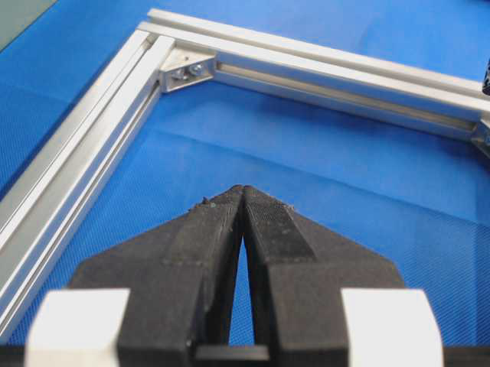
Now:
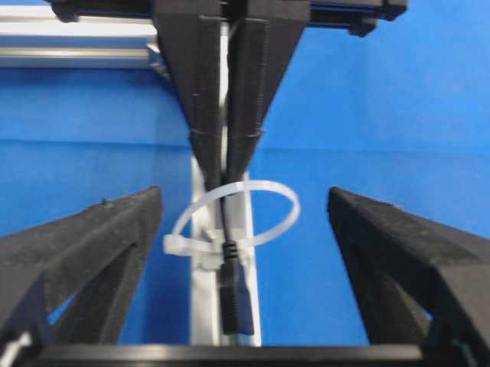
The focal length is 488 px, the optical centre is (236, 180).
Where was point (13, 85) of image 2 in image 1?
[331, 126]
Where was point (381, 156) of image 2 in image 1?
out of view
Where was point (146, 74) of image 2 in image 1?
[462, 146]
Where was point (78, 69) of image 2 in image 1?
[392, 125]
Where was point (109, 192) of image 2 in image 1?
[430, 260]
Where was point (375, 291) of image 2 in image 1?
on the gripper
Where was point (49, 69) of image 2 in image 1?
[364, 118]
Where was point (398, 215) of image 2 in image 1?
on the gripper
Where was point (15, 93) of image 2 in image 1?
[334, 135]
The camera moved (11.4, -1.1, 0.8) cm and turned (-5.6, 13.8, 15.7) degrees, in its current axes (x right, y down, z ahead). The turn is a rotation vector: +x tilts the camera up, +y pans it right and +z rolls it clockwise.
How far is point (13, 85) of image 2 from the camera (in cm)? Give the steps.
In image 1: (331, 126)
Lens distortion: small
Corrected for the turn = (331, 126) rotated by (5.6, -13.8, -15.7) degrees = (190, 71)
Shift in x = 190 − 13 = 177 px
Pixels from centre = 190 − 236 = -46 px
Depth = (focal length × move right − pixels from centre × move ahead) / shift = (488 × 11.4 − (-46) × 0.8) / 177 = (5563.2 − (-36.8)) / 177 = 5600 / 177 = 31.6 cm
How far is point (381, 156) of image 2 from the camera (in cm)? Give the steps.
In image 1: out of view, so can't triangulate
Depth by eye ≈ 30.5 cm
